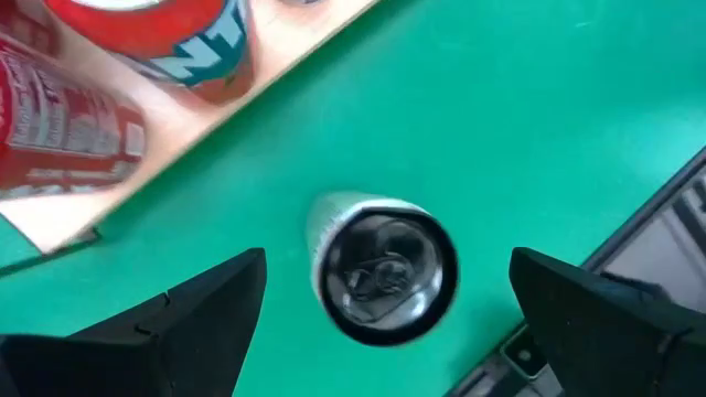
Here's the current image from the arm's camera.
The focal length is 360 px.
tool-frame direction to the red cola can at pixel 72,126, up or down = up
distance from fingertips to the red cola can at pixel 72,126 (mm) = 140
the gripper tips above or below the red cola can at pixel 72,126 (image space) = below
